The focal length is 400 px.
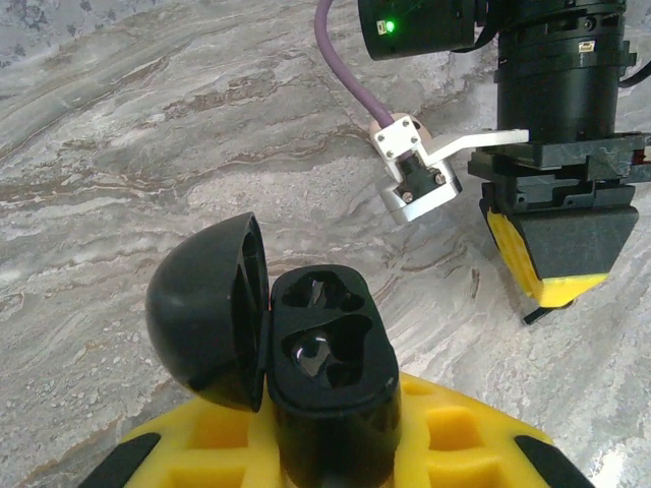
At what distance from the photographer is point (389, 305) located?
26.0cm

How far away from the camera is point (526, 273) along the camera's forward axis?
235mm

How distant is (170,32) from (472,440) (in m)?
0.536

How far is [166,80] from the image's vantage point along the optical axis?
40.6 cm

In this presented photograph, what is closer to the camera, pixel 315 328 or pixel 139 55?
pixel 315 328

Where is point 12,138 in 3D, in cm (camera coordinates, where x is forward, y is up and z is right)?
(34.9, 9.4, -28.1)

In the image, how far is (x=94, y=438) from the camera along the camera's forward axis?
0.209 meters

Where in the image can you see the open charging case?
(332,386)

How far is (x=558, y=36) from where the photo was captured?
185 millimetres

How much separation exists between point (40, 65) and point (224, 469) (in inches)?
20.38

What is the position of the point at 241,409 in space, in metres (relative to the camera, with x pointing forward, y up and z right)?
(0.063, -0.026, -0.014)

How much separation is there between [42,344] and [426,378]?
0.232 meters

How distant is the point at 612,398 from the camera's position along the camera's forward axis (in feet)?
0.743

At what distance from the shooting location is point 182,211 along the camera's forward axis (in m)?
0.303

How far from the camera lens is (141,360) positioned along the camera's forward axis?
0.771ft

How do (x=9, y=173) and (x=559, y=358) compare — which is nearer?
(x=559, y=358)

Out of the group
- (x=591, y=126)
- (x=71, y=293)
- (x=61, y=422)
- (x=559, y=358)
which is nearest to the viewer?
(x=591, y=126)

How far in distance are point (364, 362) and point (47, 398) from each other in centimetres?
23.7
